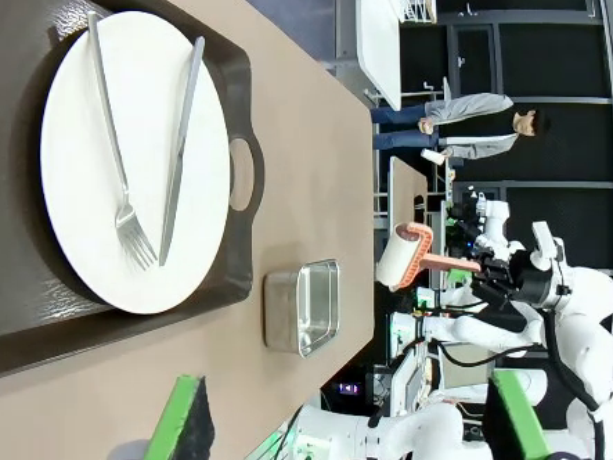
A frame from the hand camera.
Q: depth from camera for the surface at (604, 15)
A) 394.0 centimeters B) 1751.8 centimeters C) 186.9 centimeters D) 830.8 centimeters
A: A)
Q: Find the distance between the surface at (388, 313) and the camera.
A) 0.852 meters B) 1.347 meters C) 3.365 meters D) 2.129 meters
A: D)
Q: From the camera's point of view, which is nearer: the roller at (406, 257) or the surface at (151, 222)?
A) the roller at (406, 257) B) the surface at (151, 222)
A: B)
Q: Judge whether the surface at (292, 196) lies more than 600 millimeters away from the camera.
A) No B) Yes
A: B)
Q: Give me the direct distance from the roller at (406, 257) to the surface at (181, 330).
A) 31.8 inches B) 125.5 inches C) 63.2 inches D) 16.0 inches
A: D)
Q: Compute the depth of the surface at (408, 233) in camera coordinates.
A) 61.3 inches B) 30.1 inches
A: B)
